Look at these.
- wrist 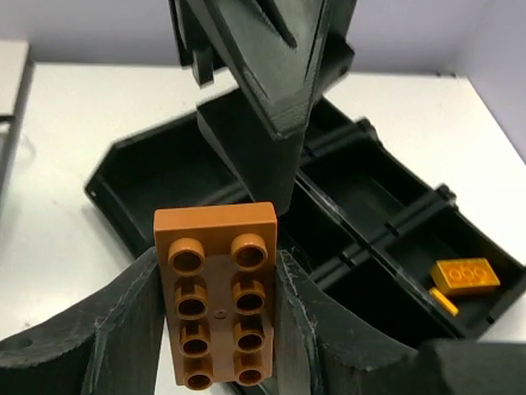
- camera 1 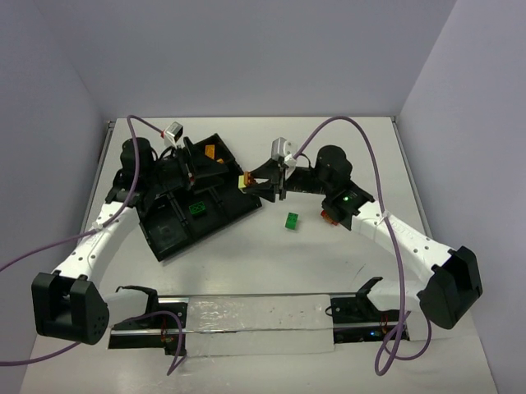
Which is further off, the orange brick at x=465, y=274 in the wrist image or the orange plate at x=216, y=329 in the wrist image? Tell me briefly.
The orange brick is further.
